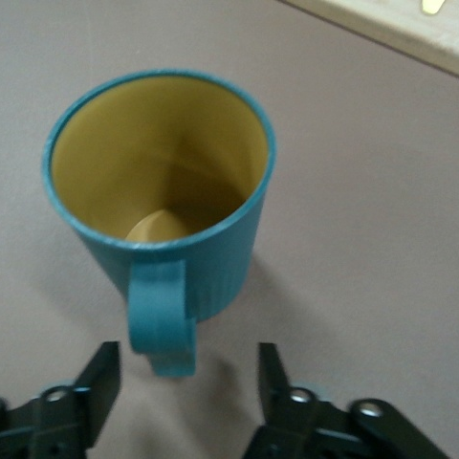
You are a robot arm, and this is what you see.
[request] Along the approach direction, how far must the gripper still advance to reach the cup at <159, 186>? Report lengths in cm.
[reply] 5.4 cm
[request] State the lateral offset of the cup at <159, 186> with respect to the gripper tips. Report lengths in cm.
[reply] Left 1.9 cm
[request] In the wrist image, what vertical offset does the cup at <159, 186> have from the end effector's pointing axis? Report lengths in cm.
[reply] Up 8.4 cm
